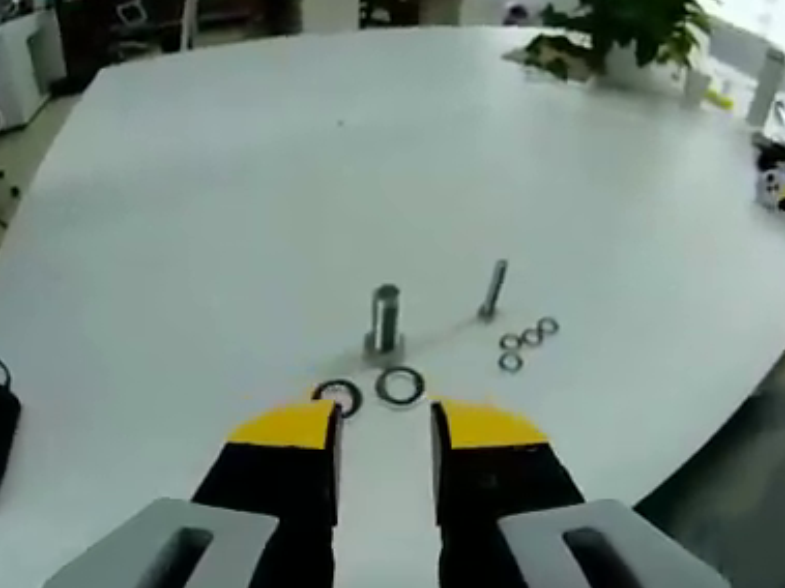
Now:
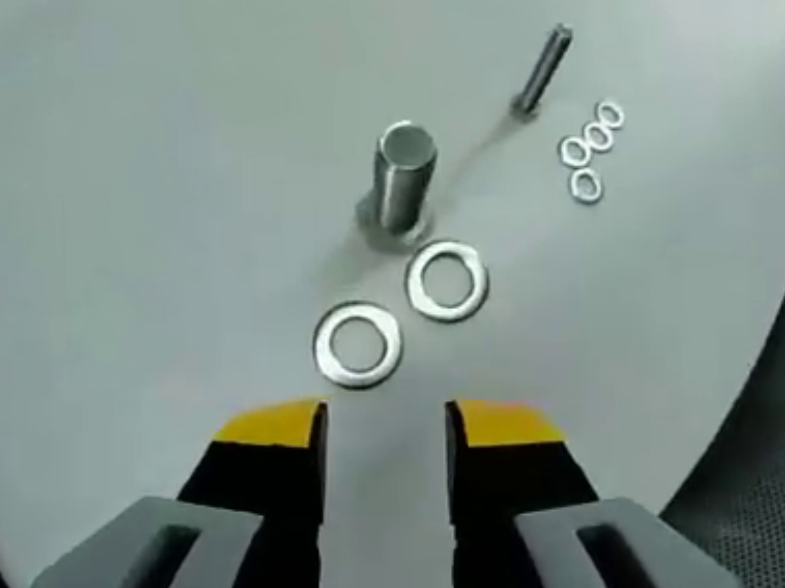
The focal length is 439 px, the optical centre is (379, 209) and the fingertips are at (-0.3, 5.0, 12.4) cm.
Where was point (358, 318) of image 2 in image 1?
[343, 391]
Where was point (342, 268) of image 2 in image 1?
[345, 365]
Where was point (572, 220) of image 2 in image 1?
[494, 377]
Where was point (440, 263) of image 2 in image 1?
[400, 378]
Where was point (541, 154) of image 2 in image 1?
[489, 337]
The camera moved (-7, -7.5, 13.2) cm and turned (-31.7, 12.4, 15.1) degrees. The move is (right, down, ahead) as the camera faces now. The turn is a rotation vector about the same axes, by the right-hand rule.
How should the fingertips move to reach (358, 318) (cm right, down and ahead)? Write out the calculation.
Same point in image 1: (343, 391)
Lens distortion: too large to triangulate
Estimated depth: about 17.5 cm
Right of the camera: about -0.8 cm
Down from the camera: about 4.5 cm
Offset = (right, down, depth) - fingertips = (-0.8, 4.5, 17.5) - (-0.3, 5.0, 12.4) = (-0.5, -0.5, 5.1) cm
Would closing now pinch that exact spot? no
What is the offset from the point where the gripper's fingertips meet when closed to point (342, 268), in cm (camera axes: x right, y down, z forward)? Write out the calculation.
Same point in image 1: (345, 365)
Lens distortion: too large to triangulate
Estimated depth: about 18.3 cm
Right of the camera = (x - centre x) * depth / focal length = (342 - 379) * 18.3 / 439 = -1.5 cm
Down from the camera = (y - centre y) * depth / focal length = (268 - 209) * 18.3 / 439 = 2.5 cm
Offset = (right, down, depth) - fingertips = (-1.5, 2.5, 18.3) - (-0.3, 5.0, 12.4) = (-1.2, -2.5, 5.9) cm
Would closing now pinch that exact spot? no
